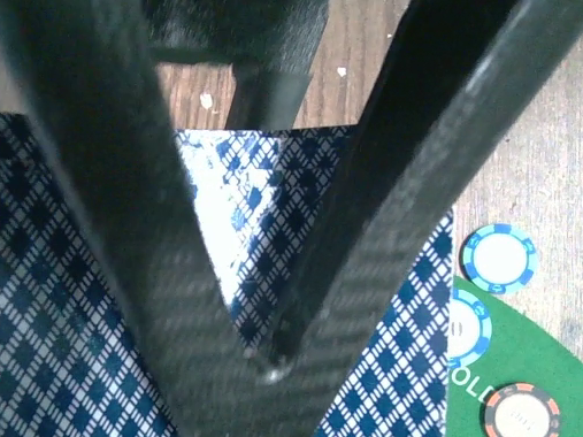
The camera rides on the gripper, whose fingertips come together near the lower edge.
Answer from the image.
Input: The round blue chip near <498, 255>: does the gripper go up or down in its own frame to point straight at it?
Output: Down.
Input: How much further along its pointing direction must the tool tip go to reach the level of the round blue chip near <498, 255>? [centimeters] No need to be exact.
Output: 16 cm.
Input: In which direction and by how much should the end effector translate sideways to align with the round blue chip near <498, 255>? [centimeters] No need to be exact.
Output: Right by 15 cm.
